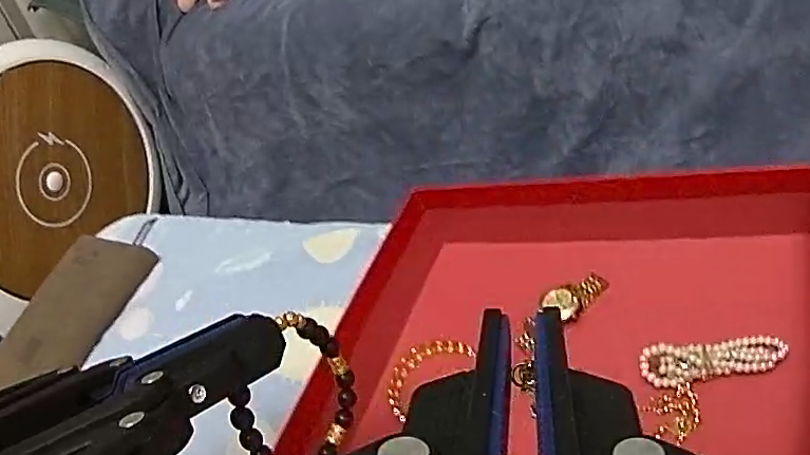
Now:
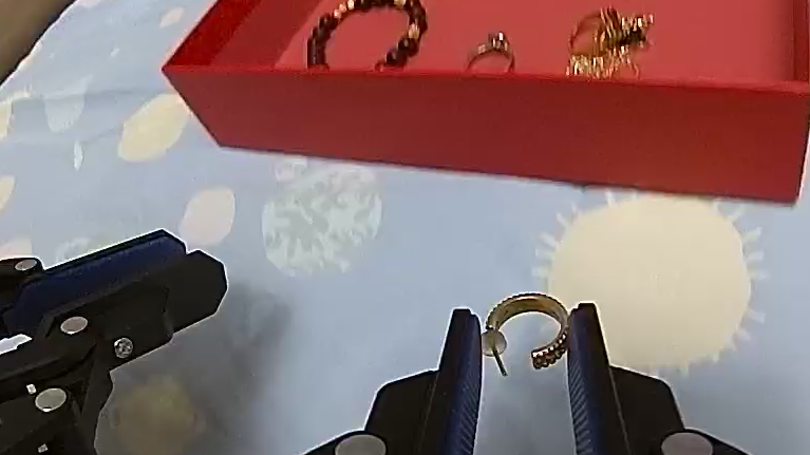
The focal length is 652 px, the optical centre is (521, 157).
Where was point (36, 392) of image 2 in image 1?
on the gripper
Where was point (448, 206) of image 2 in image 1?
out of view
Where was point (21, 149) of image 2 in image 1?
out of view
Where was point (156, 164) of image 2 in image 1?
out of view
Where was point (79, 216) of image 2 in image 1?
out of view
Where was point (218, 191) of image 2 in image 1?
out of view
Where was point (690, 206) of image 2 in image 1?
out of view
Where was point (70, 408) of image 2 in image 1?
on the gripper
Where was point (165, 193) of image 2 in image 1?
out of view
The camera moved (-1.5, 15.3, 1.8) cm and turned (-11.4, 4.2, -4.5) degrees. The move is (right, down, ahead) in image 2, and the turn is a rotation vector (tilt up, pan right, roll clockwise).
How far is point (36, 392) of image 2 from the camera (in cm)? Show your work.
Match in image 1: it moves with the camera, so can't triangulate
Depth by eye: about 9.5 cm
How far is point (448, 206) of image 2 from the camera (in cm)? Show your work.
Match in image 1: out of view, so can't triangulate
Depth by eye: about 22.2 cm
